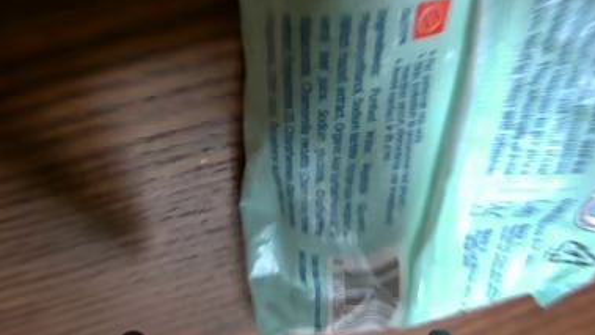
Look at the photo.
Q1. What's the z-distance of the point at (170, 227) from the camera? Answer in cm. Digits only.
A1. 10.3

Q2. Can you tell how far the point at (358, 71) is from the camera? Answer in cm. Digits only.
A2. 7.7

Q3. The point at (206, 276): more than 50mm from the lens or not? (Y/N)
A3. Y

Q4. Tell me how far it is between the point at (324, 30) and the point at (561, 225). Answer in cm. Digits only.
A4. 8.0

